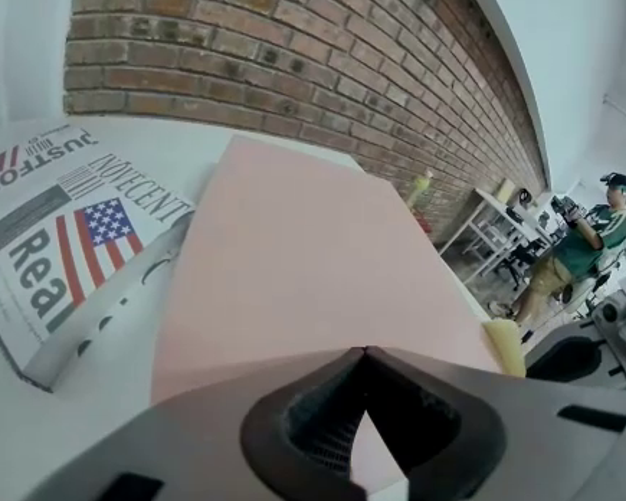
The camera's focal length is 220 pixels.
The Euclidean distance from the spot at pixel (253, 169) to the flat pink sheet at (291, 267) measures 0.11 m.
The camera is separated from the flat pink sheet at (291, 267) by 0.14 m.
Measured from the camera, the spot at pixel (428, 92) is 0.65 m away.
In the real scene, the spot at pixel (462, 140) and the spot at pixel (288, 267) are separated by 1.27 m, point to point.
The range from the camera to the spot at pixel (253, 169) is 0.20 m.
